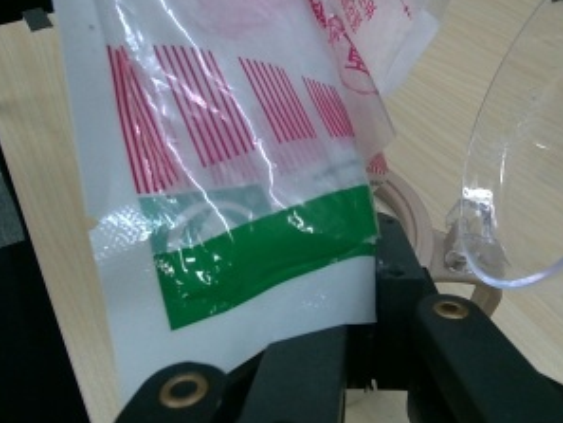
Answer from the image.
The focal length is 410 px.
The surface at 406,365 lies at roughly 7.6 centimeters from the camera.
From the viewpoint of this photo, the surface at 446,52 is 38.3 centimeters away.
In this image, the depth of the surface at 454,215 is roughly 12.9 centimeters.
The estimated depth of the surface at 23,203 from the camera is 29.0 centimeters.
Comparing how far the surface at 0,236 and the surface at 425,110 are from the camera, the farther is the surface at 0,236.
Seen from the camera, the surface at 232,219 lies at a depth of 7.8 centimeters.
